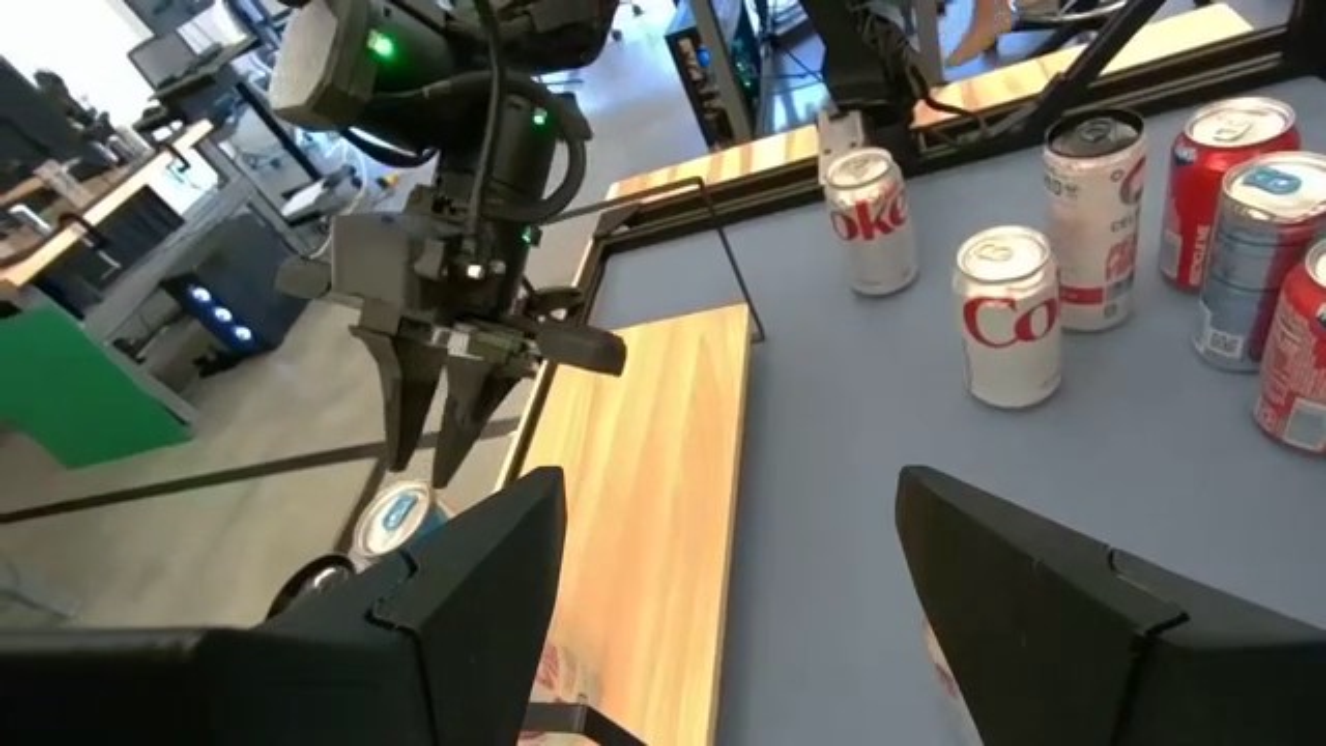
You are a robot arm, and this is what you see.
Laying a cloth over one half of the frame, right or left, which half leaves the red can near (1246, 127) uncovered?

Left

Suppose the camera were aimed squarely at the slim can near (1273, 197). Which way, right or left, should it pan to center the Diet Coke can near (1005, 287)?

Left

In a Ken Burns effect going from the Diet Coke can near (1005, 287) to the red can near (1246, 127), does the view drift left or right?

Right

